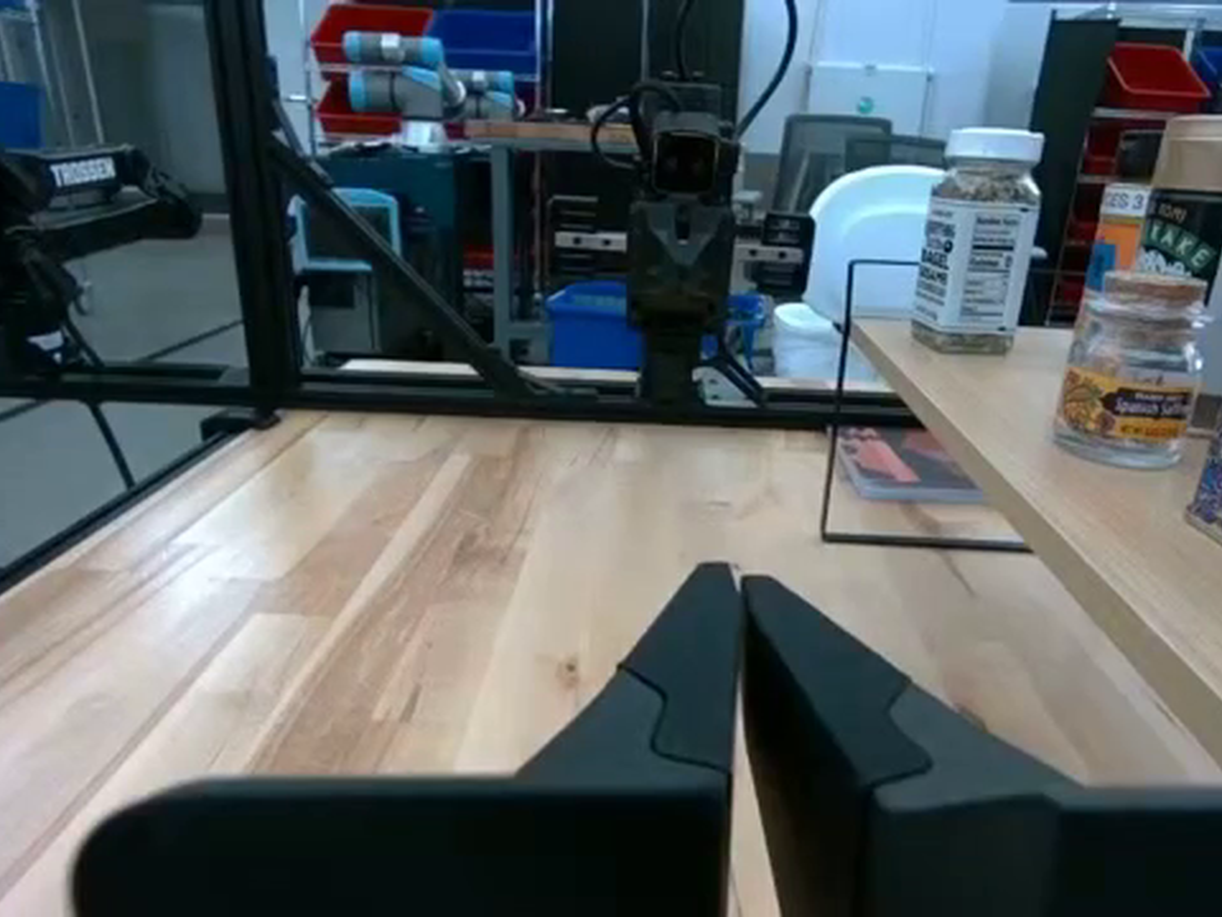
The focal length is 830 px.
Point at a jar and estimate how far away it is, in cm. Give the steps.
Location: (1129, 393)
Edges: (1114, 461), (1156, 275)
Apparent size = √((1156 − 1114)² + (461 − 275)²) = 191 px
True size ≈ 6.1 cm
Depth = focal length × true size ÷ apparent size = 830 × 6.1 ÷ 191 = 26.5 cm
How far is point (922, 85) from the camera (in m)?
4.596
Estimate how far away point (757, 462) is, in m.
0.681
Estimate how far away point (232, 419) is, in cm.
70.7
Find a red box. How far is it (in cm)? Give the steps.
Location: (1151, 85)
Edges: (1108, 73), (1202, 82)
Apparent size = √((1202 − 1108)² + (82 − 73)²) = 94 px
True size ≈ 50.5 cm
Depth = focal length × true size ÷ apparent size = 830 × 50.5 ÷ 94 = 445.9 cm
